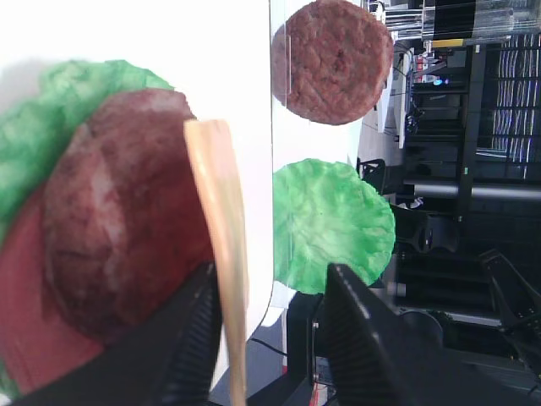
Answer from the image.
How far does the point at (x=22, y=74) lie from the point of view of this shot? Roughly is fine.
The point at (x=22, y=74) sits about 13 cm away.
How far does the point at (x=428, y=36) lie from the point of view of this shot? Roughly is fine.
The point at (x=428, y=36) sits about 125 cm away.
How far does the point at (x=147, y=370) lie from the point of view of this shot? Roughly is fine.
The point at (x=147, y=370) sits about 7 cm away.
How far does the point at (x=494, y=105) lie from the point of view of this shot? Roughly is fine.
The point at (x=494, y=105) sits about 540 cm away.
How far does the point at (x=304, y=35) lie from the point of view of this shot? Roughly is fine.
The point at (x=304, y=35) sits about 30 cm away.
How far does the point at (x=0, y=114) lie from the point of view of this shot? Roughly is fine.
The point at (x=0, y=114) sits about 13 cm away.
